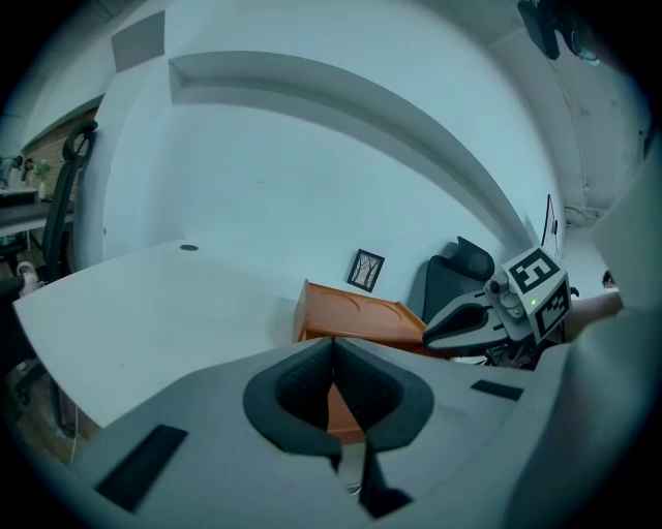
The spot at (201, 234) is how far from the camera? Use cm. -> 59.1 centimeters
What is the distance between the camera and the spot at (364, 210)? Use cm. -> 71.4 centimeters
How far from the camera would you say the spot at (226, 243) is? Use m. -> 0.626 meters
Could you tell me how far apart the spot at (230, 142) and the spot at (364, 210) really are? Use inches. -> 27.6 inches
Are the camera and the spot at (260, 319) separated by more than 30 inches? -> no
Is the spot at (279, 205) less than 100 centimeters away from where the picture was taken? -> yes
